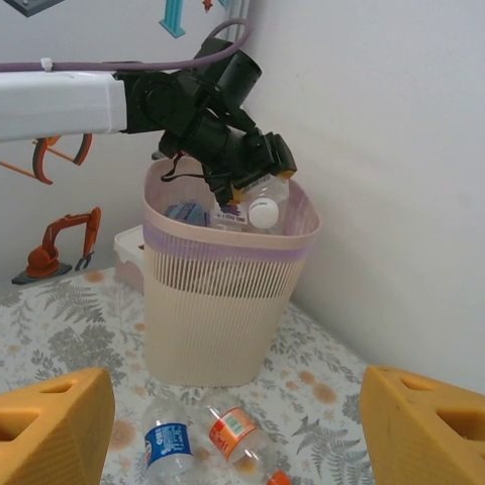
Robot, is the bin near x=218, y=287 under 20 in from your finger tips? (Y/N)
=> Y.
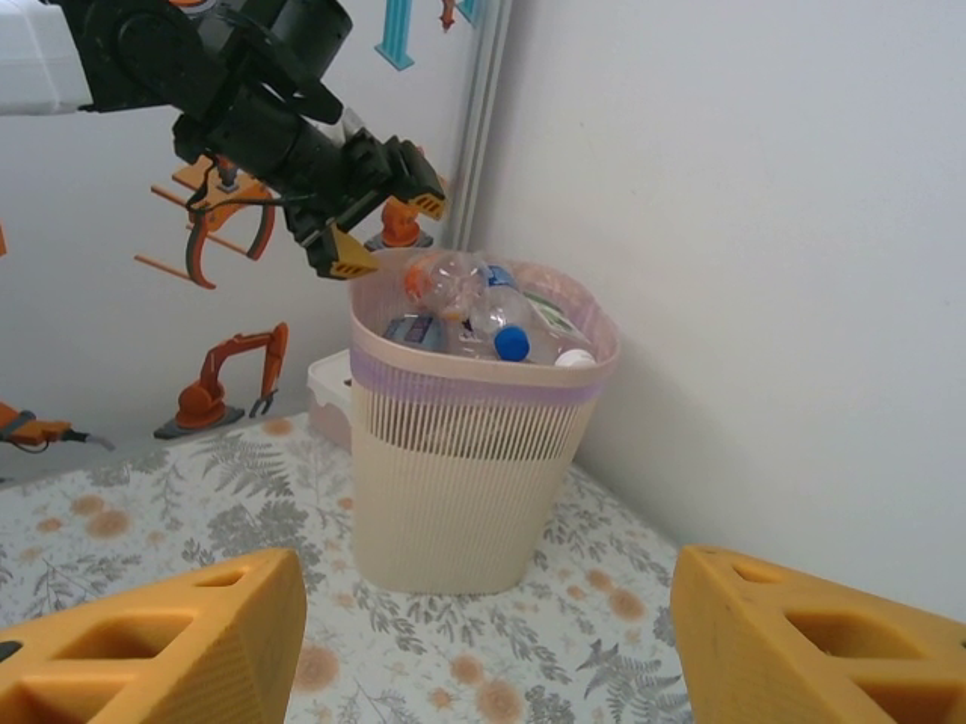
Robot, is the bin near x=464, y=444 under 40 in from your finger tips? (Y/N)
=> Y.
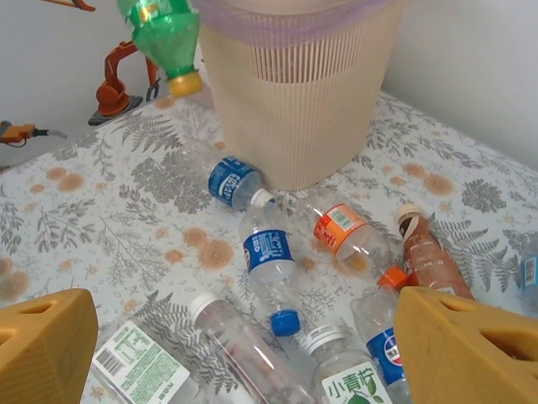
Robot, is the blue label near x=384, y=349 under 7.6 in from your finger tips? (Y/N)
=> N.
